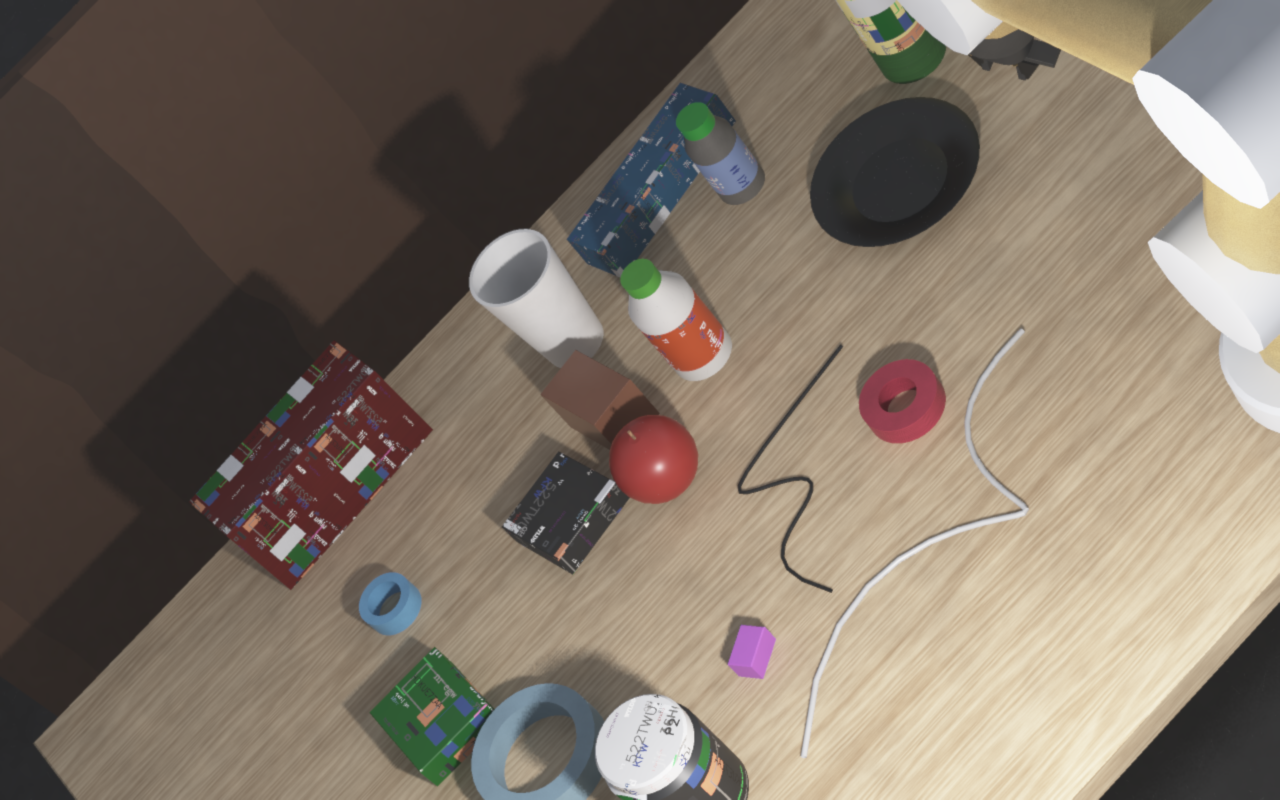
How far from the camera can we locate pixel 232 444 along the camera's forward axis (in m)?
2.558

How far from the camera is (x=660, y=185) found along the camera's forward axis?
2275mm

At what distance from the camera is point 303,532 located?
224.8 centimetres

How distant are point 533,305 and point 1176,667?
24.59 inches

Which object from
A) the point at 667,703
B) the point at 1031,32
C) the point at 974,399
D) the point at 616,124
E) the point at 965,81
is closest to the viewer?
the point at 1031,32

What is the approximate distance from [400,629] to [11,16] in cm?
228.0

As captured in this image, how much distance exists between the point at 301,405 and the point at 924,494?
1.814 ft

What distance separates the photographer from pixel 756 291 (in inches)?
86.63

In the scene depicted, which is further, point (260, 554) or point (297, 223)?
point (297, 223)

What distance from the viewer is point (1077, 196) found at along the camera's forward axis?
2.095m

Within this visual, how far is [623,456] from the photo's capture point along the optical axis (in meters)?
2.087

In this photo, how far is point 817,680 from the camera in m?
1.962

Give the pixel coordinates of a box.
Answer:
(434, 716)

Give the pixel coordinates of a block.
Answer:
[595,399]

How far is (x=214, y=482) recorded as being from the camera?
223.8 centimetres

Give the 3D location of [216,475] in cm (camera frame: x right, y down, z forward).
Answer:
(-35.6, 6.4, 224.2)

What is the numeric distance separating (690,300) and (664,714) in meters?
0.386

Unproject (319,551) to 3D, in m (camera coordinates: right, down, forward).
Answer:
(-0.273, 0.129, 2.268)

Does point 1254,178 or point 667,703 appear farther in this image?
point 667,703
